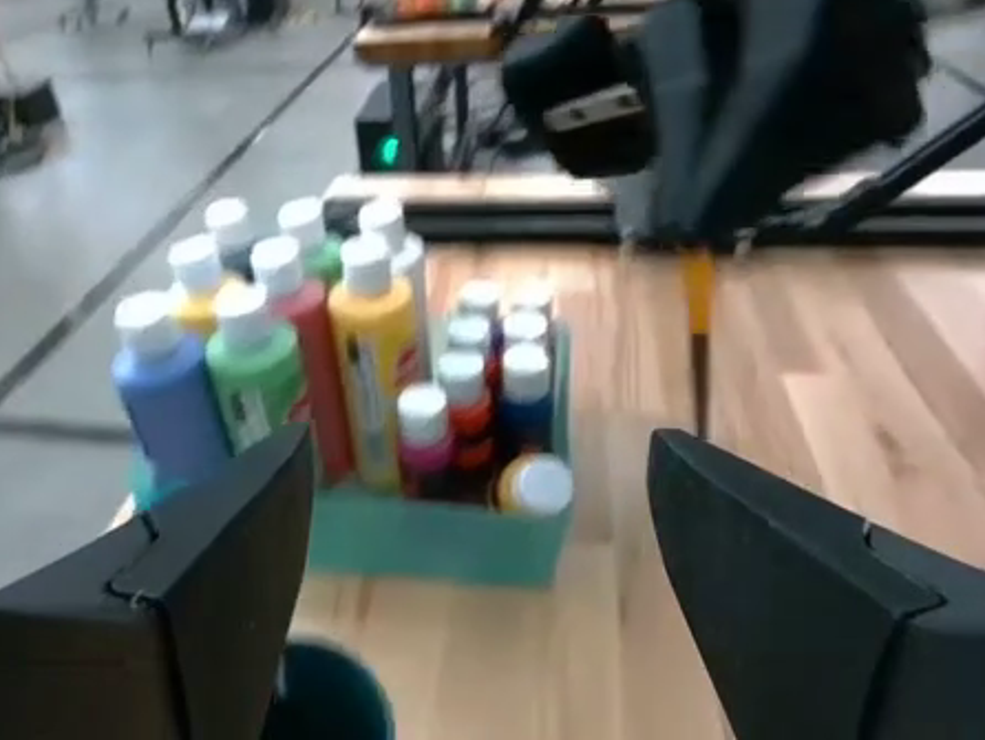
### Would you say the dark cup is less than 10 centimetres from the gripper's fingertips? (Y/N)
N

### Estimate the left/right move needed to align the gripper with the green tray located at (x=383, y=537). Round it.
3 centimetres left

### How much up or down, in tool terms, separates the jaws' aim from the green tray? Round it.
18 centimetres down

